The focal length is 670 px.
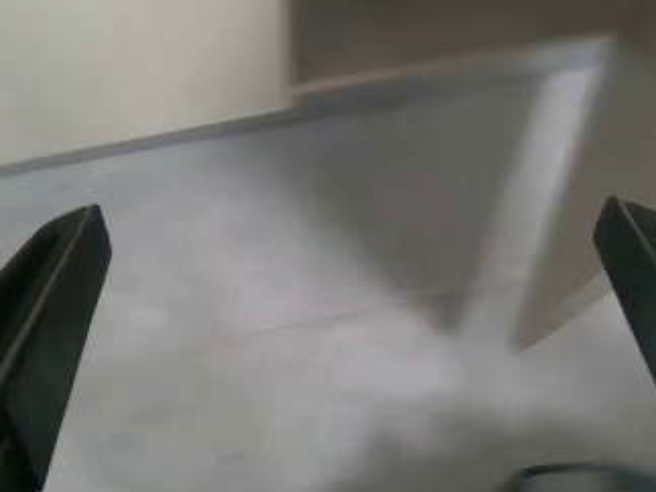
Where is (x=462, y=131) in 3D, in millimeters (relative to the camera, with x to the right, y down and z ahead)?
(174, -150, 869)

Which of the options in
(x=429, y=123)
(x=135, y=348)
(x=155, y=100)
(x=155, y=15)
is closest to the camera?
(x=155, y=15)

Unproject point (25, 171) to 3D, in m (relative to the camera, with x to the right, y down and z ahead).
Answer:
(-0.379, -0.092, 0.806)

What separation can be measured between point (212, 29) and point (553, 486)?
47.8cm

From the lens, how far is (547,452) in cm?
71.5

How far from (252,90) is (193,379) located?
1.070 feet

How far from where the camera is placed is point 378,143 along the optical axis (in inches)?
33.76

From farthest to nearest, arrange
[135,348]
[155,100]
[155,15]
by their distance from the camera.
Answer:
[135,348] → [155,100] → [155,15]

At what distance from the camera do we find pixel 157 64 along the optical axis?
0.605 m

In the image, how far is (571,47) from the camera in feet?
2.458

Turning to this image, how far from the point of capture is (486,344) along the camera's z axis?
764 millimetres

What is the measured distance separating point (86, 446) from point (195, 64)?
1.397ft

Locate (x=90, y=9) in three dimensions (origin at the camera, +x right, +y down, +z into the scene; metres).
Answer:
(-0.192, -0.191, 0.524)

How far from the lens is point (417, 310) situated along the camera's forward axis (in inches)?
30.60

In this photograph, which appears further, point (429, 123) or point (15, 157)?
point (429, 123)

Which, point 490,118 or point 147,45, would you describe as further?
point 490,118

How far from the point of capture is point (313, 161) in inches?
33.22

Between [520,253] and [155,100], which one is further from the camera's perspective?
[520,253]

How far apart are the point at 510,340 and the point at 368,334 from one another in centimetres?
16.5

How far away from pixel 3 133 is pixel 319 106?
0.378m

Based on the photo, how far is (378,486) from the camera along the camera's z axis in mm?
703

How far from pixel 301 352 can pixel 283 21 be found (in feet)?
1.189

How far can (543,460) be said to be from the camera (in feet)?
2.337
